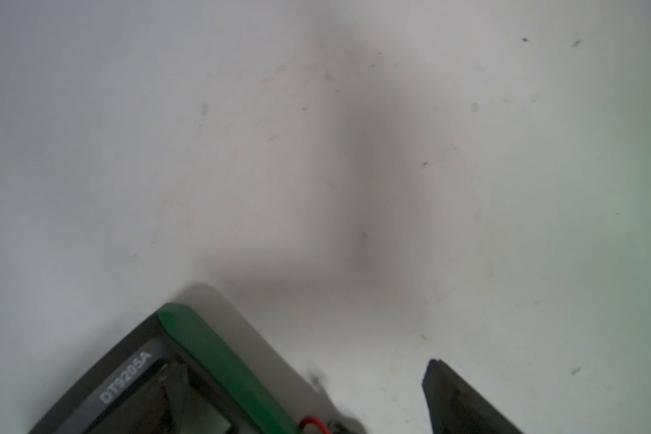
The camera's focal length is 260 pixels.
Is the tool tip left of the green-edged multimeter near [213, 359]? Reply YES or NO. NO
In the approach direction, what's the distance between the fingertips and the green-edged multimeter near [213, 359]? Around 0.007 m forward.
